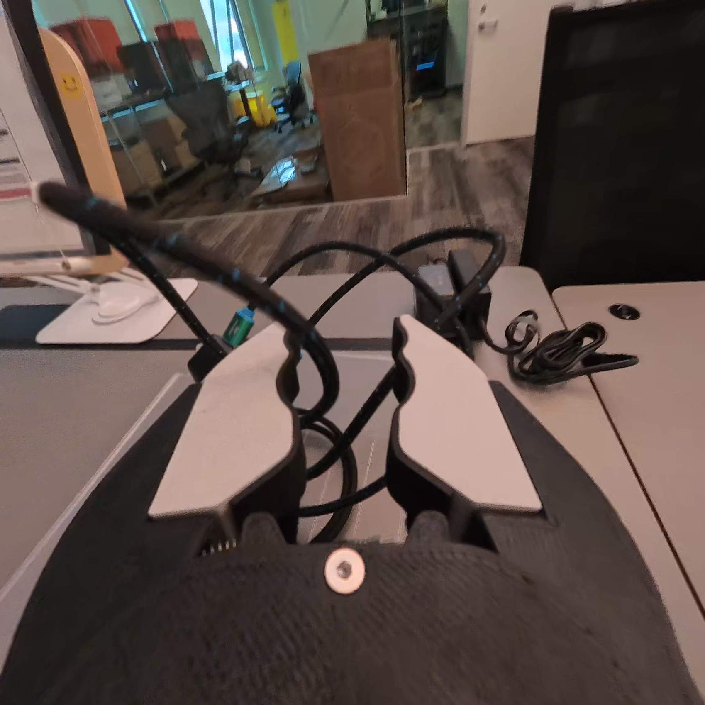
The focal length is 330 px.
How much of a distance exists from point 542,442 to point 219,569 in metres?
0.07

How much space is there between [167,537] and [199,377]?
235 millimetres

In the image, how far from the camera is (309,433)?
34.1 cm

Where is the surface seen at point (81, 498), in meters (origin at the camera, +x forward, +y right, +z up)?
(0.323, -0.259, -0.139)

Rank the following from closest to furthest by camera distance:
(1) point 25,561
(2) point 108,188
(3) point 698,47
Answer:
1. (1) point 25,561
2. (2) point 108,188
3. (3) point 698,47

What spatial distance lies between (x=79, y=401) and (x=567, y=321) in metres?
0.64

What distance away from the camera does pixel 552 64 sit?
1.544 feet

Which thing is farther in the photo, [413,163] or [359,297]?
[413,163]

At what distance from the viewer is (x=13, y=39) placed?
0.30 m

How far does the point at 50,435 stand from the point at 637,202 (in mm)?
896

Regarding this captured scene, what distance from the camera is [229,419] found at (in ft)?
0.27

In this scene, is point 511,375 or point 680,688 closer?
point 680,688

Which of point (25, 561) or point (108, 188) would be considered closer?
point (25, 561)

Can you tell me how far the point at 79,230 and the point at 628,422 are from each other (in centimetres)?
61.6

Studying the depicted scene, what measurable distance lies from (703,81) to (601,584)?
751 mm

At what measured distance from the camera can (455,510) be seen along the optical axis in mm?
65

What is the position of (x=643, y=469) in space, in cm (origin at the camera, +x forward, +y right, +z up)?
(29.0, 24.7, -9.9)

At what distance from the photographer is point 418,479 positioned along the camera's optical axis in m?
0.07

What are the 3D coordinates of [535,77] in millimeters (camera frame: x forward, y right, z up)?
(2922, 1650, 2484)

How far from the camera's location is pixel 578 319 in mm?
442

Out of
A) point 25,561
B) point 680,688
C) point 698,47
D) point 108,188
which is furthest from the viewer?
point 698,47

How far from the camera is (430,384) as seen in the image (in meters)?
0.09

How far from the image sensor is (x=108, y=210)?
73 millimetres
